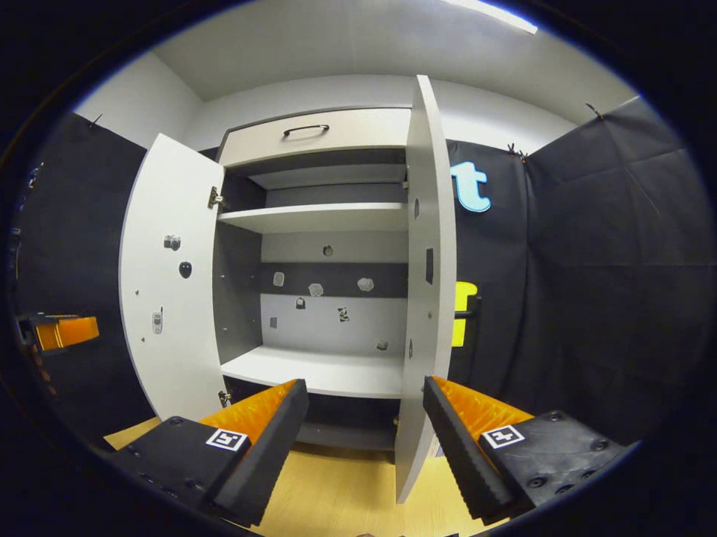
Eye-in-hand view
Q: what's the real distance the spot at pixel [370, 160] to the spot at pixel [249, 281]
A: 0.559 m
Q: what's the real distance the spot at pixel [529, 130] to the spot at pixel [381, 427]
A: 1.740 m
Q: what's the real distance the spot at pixel [450, 130] to the spot at pixel [507, 271]
A: 0.809 m
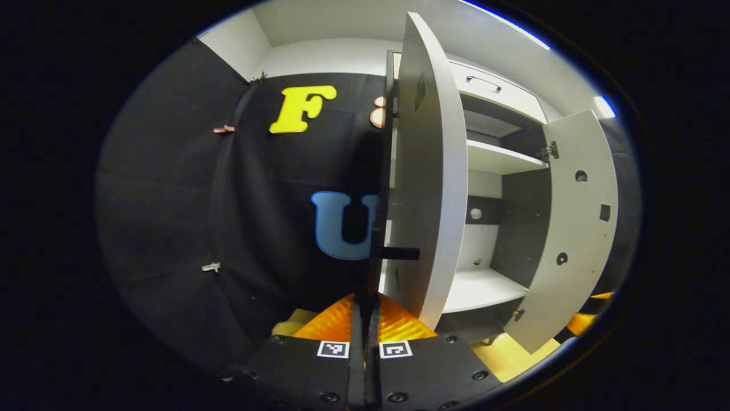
Q: what's the real distance the spot at pixel [492, 213] to the spot at pixel [243, 204]
A: 1.053 m
Q: what's the real distance the spot at pixel [476, 178] to the spot at pixel [272, 141]
A: 0.873 m
Q: what's the real distance the spot at pixel [219, 242] to the spot at pixel [482, 167]
A: 1.132 m
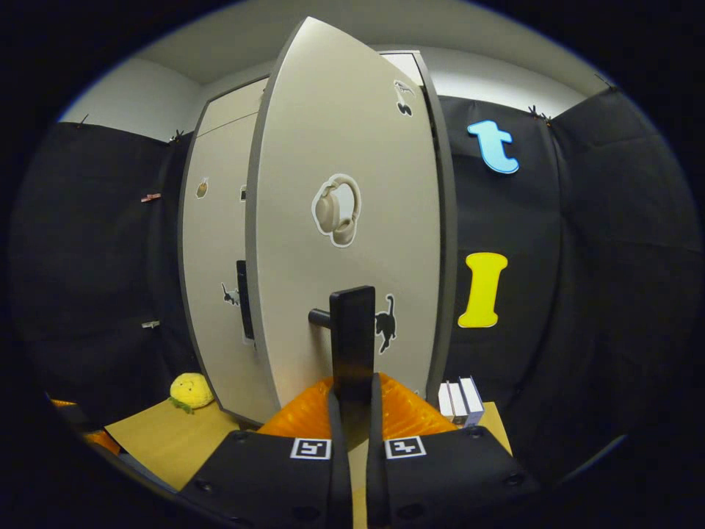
Q: what's the real distance the spot at pixel [288, 419] to the spot at pixel [321, 349]
A: 0.066 m
Q: what's the real distance the spot at pixel [226, 322] to the spot at pixel [479, 117]
A: 1.091 m
Q: what's the real distance the spot at pixel [268, 236] to the spot at pixel [178, 369]
A: 1.428 m
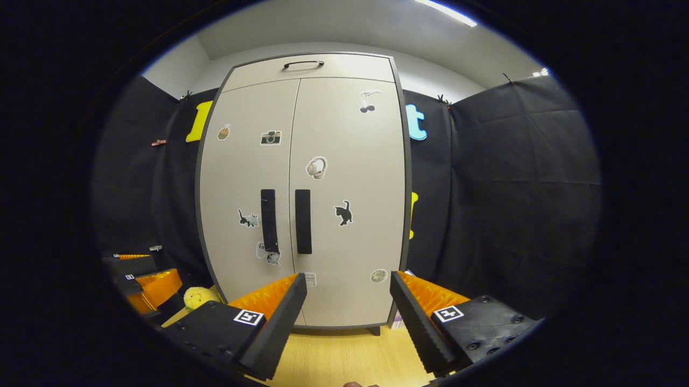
Q: what's the real distance the spot at pixel [260, 239] to the spot at pixel [361, 167]
A: 0.288 m
Q: what's the real distance the spot at pixel [321, 220] to the spot at pixel [366, 237]
A: 0.106 m
Q: what's the real distance the spot at pixel [304, 178] to the spot at pixel [253, 115]
A: 0.226 m
